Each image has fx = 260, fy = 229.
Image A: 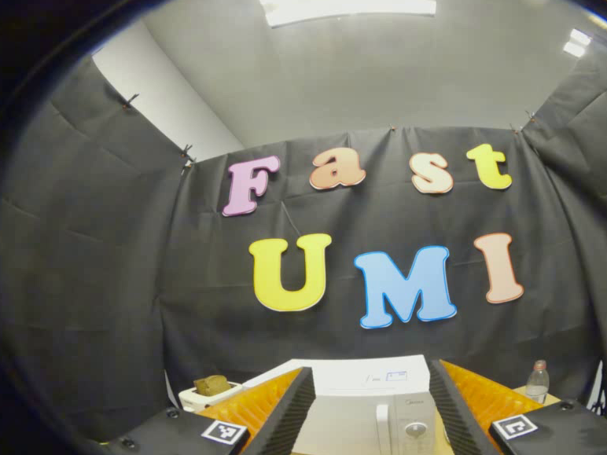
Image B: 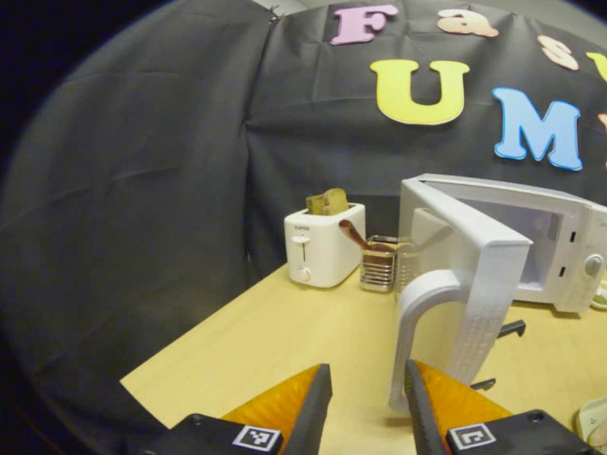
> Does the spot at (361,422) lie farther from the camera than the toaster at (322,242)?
No.
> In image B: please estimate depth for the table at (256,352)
37.0 centimeters.
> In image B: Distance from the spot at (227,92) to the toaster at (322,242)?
80.5 centimeters.
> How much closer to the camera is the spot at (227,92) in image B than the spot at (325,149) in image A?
39.4 centimeters.
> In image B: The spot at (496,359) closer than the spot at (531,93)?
Yes.
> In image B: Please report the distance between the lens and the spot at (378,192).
82.7 centimeters.
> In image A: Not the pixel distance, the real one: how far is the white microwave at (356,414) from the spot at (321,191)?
96.3 centimeters.
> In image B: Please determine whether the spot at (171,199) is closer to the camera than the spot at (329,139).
Yes.
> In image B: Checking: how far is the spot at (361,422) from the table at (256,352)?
21.7 centimeters.
